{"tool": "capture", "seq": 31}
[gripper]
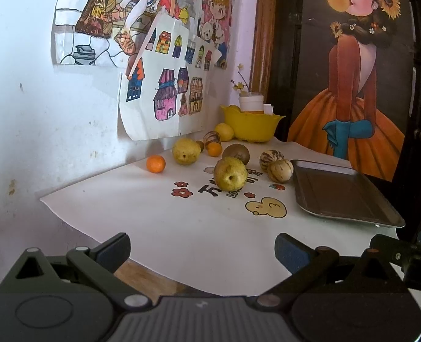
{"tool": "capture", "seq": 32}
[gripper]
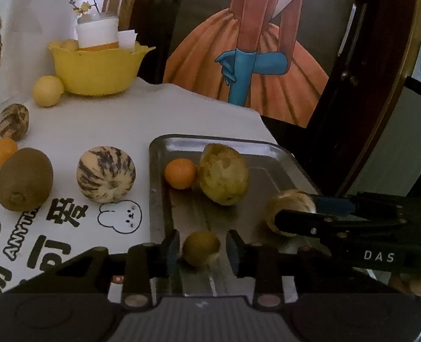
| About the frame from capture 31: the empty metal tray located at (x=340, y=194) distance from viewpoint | 15.9 inches |
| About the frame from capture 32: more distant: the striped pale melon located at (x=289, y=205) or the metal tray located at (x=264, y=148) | the metal tray |
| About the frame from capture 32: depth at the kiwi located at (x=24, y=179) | 5.2 inches |
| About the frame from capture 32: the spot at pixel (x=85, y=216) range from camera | 6.7 inches |
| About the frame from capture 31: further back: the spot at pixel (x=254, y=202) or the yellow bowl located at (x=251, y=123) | the yellow bowl located at (x=251, y=123) |
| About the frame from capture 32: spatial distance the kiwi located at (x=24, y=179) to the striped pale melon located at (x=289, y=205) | 8.8 inches |
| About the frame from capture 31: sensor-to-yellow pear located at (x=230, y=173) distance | 12.8 inches |
